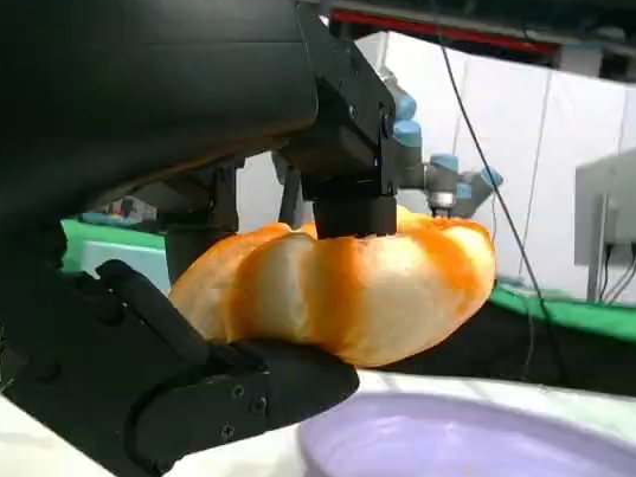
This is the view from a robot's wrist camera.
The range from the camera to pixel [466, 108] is 2.1 m.
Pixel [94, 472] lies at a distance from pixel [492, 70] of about 2.2 m.
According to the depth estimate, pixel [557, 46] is 4.0 m from the camera.
